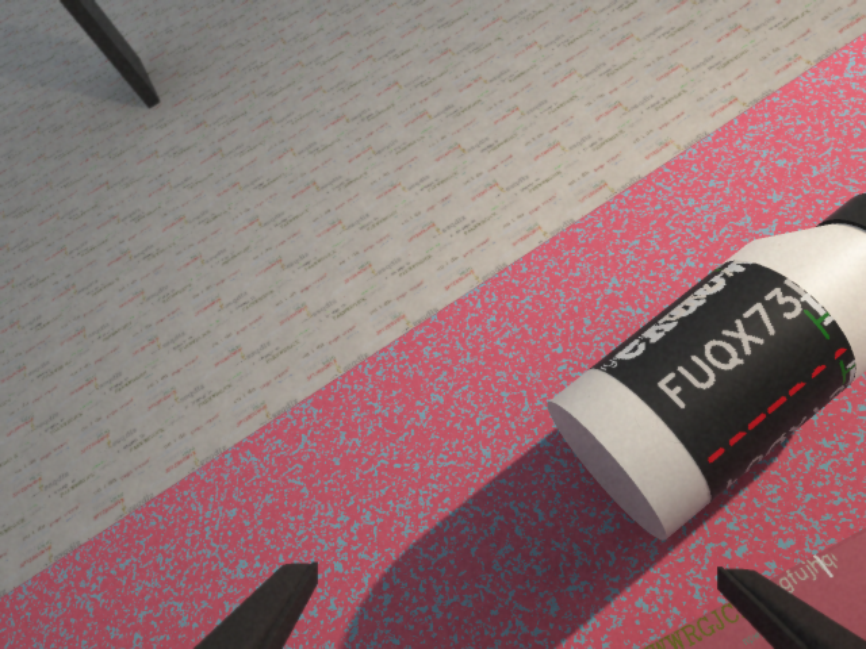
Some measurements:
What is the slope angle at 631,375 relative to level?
20 deg
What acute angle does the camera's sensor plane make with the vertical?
55 deg
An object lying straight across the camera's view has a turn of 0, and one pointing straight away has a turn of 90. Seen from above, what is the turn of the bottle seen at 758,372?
34 deg
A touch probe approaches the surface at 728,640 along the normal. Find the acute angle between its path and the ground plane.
90 deg
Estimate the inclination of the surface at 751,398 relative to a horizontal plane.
38 deg
